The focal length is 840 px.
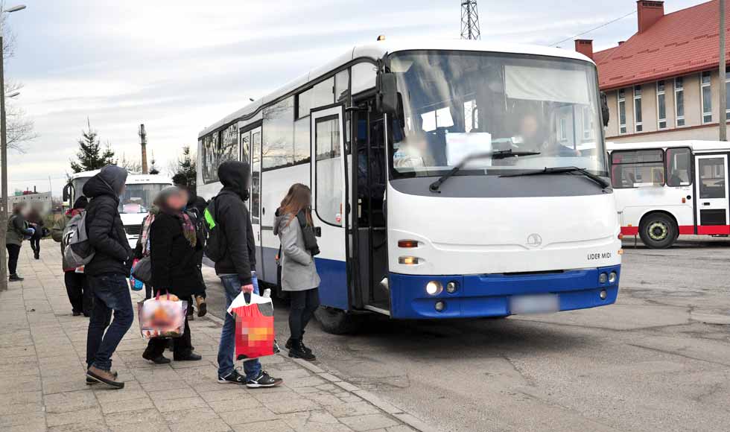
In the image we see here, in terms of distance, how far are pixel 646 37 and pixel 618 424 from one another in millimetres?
47337

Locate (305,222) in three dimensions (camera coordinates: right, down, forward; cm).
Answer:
(-56, 6, 789)

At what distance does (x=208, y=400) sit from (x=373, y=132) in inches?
137

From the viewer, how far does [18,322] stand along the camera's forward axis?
1180 centimetres

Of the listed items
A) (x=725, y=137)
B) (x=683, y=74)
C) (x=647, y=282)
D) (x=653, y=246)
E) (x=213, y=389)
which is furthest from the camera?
(x=683, y=74)

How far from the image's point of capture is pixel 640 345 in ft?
28.4

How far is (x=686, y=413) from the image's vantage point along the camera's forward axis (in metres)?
5.89

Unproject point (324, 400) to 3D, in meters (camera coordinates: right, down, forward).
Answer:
(-0.30, 1.37, 6.25)

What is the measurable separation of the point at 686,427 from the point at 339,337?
16.3ft

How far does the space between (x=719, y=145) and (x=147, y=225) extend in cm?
1956

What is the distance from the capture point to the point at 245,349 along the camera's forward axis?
21.6 ft

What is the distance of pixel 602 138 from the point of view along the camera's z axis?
874 cm

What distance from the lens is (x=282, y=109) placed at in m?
11.6

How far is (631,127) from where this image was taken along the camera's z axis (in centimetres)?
4662

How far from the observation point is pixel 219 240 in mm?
6738

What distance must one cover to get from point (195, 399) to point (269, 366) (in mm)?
1372

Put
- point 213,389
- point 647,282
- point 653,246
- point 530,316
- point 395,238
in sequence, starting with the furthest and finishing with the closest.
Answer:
point 653,246
point 647,282
point 530,316
point 395,238
point 213,389

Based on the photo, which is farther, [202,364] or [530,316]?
[530,316]

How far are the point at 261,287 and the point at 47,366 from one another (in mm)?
6922

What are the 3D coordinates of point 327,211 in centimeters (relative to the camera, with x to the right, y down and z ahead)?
(-42, -5, 943)

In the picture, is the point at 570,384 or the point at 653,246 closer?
the point at 570,384

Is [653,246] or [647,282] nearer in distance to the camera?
[647,282]

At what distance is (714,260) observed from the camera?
18938mm
